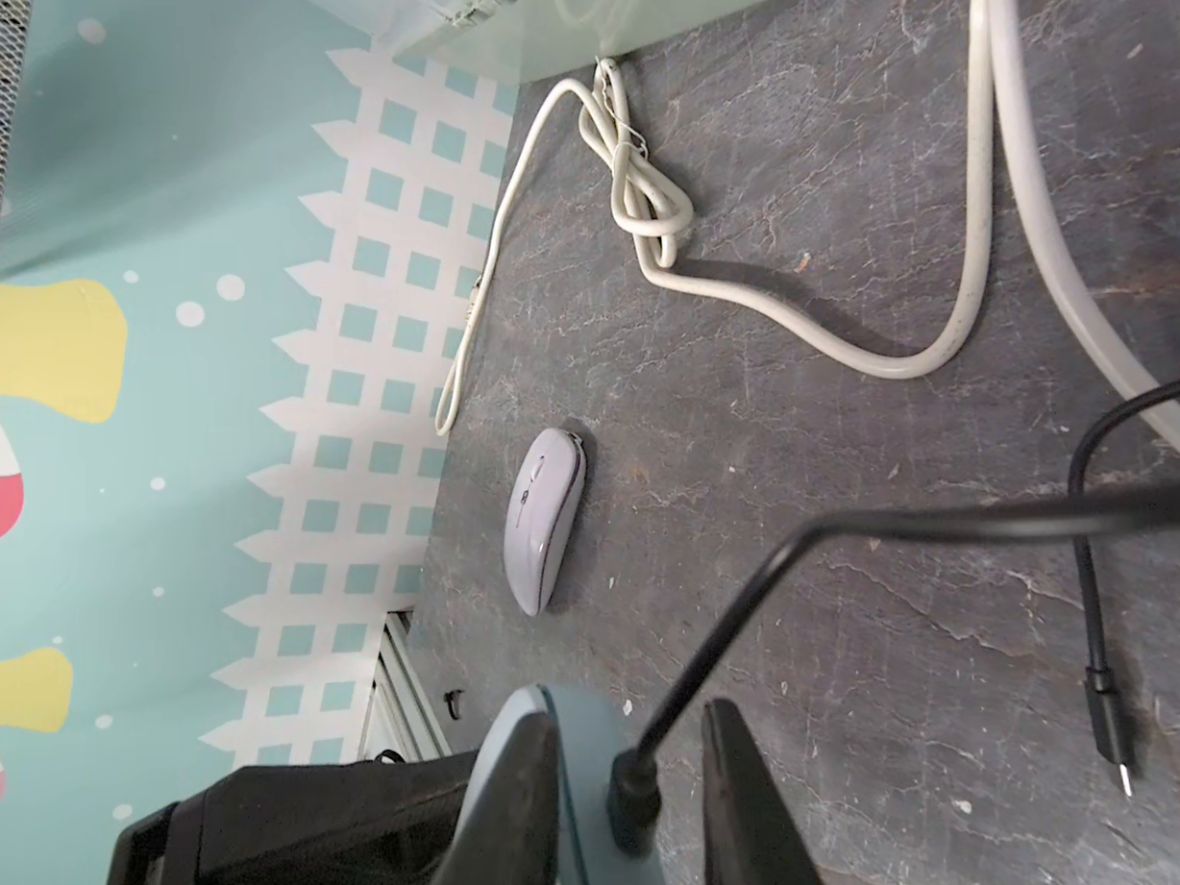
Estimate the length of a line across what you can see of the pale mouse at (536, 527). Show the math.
Physical size ≈ 11.1 cm
Opposite edges: (515, 599), (565, 430)
Apparent size = √((565 − 515)² + (599 − 430)²) = 176 px
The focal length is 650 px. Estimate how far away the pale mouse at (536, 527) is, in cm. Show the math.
Distance from the camera = focal length × physical size / apparent size = 650 × 11.1 / 176 = 41.0 cm
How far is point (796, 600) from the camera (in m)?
0.255
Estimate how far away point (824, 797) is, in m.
0.232
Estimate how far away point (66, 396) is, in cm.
51.4
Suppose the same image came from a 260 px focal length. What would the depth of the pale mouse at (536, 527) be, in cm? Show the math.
Distance from the camera = focal length × physical size / apparent size = 260 × 11.1 / 176 = 16.4 cm
